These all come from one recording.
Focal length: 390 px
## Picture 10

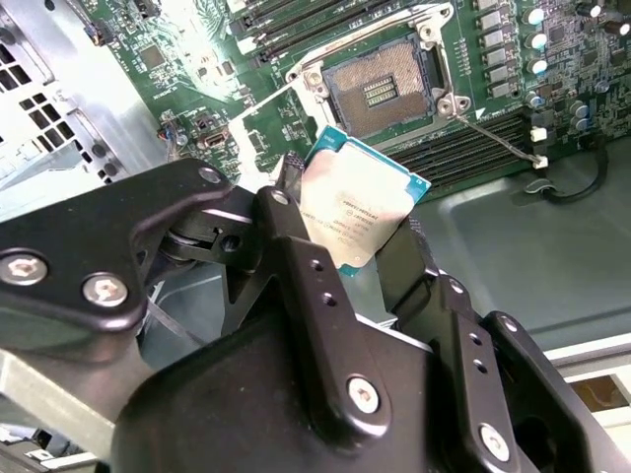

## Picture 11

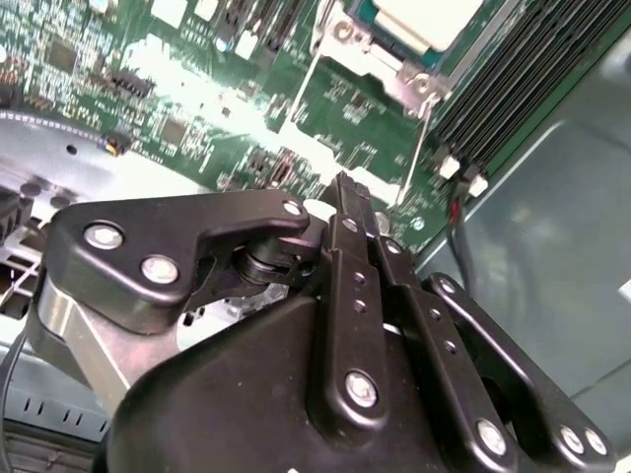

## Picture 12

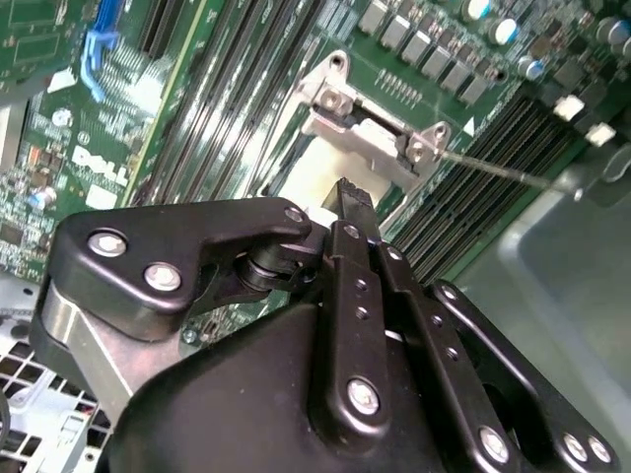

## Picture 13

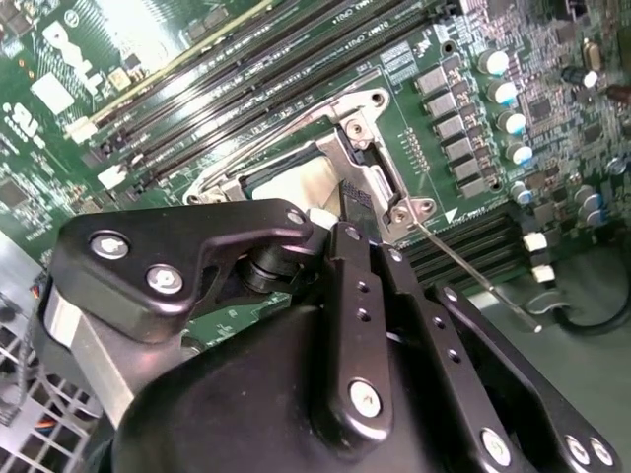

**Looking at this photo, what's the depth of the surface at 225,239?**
9.1 centimetres

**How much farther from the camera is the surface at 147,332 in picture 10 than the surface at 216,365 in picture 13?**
24.2 centimetres

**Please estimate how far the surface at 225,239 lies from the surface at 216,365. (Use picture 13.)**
3.4 centimetres

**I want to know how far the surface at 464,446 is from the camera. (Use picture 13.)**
6.5 centimetres

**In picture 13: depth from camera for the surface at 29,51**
15.0 centimetres

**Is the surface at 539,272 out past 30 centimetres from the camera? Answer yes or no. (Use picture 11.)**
no

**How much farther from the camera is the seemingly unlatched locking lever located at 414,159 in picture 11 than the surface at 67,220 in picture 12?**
14.1 centimetres

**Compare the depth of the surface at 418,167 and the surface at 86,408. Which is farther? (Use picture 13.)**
the surface at 86,408

